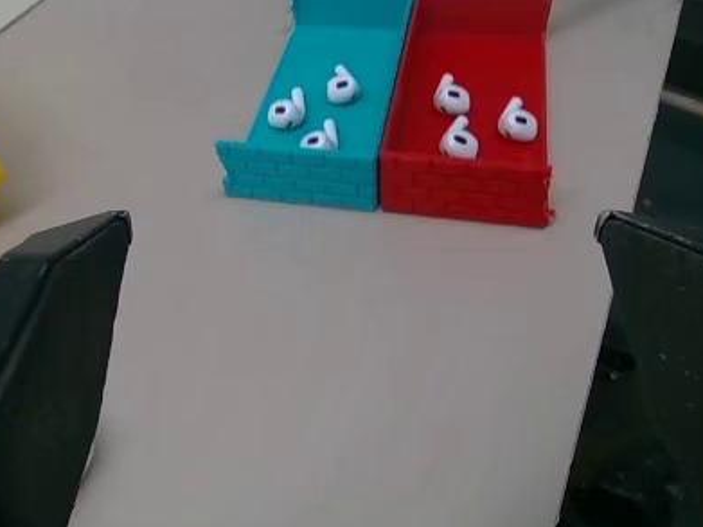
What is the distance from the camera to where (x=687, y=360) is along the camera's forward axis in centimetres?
8.5

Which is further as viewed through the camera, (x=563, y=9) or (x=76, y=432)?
(x=563, y=9)

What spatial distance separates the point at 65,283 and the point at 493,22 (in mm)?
362

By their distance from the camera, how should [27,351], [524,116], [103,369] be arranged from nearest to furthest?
[27,351] → [103,369] → [524,116]

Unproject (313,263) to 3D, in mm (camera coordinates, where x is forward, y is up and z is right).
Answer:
(298, 0, -16)

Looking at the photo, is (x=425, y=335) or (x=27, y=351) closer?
(x=27, y=351)

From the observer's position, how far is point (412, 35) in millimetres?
361

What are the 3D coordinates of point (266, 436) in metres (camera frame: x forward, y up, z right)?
(0.251, -0.060, -0.030)

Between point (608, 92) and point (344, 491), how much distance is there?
0.243m

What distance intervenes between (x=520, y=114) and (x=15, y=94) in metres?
0.275

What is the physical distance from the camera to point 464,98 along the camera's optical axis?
34.4 centimetres

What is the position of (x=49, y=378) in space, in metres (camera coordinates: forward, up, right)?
(0.071, -0.012, -0.031)

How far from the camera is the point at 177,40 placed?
0.408 meters

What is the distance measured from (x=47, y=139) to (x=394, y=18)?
0.664ft

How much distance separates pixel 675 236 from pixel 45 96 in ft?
1.218

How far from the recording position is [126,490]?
240 mm

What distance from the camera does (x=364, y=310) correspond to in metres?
0.283

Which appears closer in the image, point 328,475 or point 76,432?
point 76,432

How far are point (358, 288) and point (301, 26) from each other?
0.194m

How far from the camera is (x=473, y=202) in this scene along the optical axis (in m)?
0.302

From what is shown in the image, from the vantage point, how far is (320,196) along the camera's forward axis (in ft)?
1.033

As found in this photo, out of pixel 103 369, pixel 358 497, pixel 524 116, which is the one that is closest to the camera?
pixel 103 369

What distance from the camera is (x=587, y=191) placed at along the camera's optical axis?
1.047 ft
